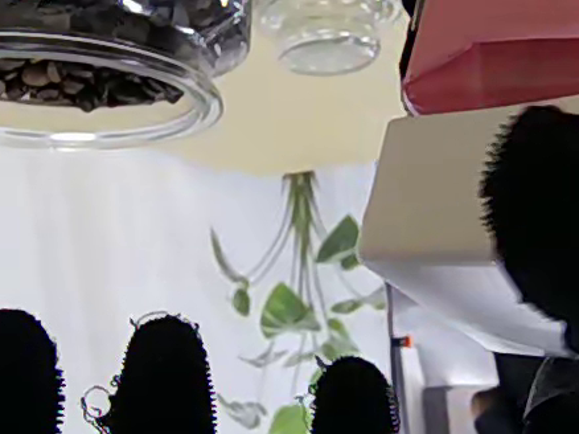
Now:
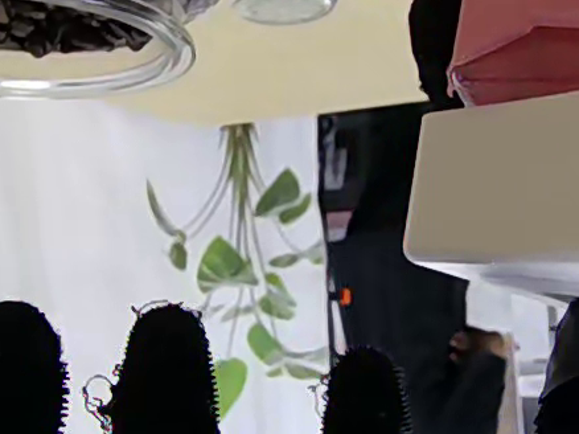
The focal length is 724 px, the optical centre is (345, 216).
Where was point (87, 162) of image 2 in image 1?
[154, 211]
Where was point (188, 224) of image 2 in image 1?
[251, 271]
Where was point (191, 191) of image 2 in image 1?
[254, 238]
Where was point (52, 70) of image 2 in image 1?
[99, 123]
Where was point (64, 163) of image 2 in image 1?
[131, 213]
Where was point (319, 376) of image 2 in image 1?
hidden
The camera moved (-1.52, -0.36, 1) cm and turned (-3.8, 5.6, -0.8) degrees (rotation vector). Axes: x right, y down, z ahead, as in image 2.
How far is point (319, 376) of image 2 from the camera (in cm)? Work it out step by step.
Same point in image 1: hidden, so can't triangulate
Estimated depth ≈ 115.9 cm
